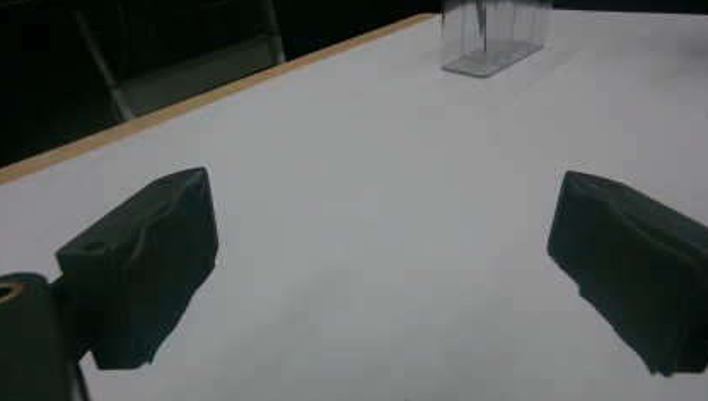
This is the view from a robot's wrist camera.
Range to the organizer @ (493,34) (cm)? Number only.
36.8
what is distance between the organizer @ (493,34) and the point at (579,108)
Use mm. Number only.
115
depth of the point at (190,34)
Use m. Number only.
1.670
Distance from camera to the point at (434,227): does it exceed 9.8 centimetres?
Yes.
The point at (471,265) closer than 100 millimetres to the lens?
No.
